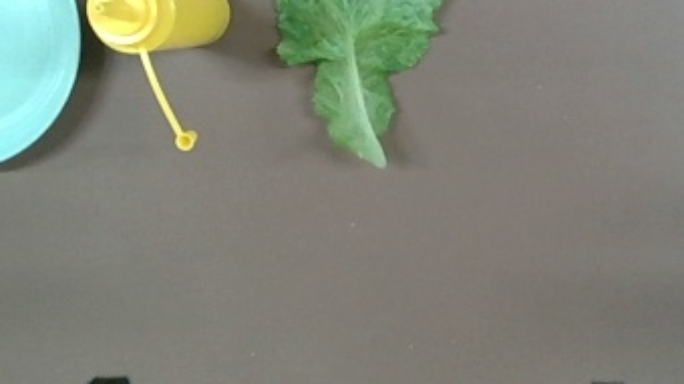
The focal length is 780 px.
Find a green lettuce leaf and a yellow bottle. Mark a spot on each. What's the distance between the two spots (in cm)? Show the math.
Green lettuce leaf: at (359, 5), depth ~ 54.2 cm
Yellow bottle: at (143, 9), depth ~ 41.2 cm
Difference in the image plane ~ 10.6 cm
Depth difference = 54.2 - 41.2 = 13.0 cm
Straight-line distance = sqrt(difference in the image plane**2 + depth difference**2) = sqrt(10.6**2 + 13.0**2) = 16.8 cm
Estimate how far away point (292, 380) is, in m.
0.60
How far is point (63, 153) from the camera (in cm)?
57.6
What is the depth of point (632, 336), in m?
0.59
